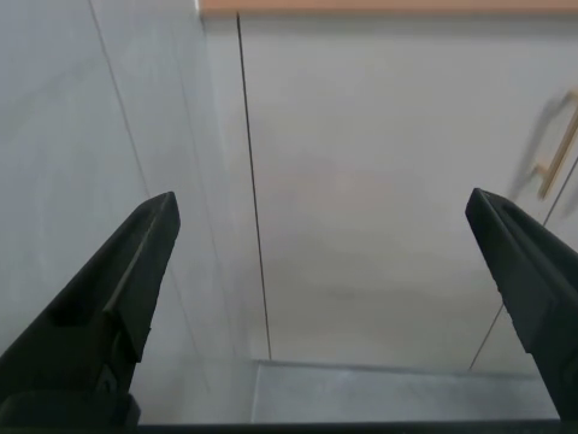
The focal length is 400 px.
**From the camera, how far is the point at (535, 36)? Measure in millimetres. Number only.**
345

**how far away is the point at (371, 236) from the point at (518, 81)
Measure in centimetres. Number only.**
23.1

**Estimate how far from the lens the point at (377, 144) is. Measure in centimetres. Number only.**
41.9

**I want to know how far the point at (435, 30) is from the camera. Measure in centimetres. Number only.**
34.9

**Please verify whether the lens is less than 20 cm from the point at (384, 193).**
Nope.

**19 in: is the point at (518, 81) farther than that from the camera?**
Nope.

